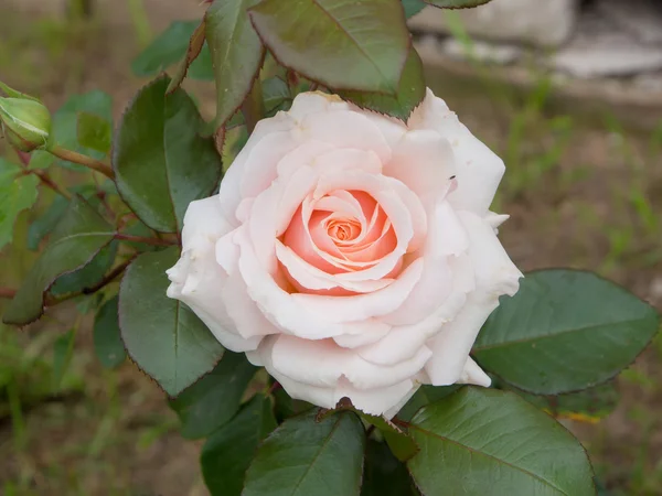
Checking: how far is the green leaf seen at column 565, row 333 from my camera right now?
about 417 mm

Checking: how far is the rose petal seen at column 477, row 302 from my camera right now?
about 324 mm

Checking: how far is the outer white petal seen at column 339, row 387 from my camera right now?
about 320 mm

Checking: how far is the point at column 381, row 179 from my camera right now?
about 320 mm

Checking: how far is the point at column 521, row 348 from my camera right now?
about 414 mm

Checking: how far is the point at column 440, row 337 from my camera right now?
about 324 mm

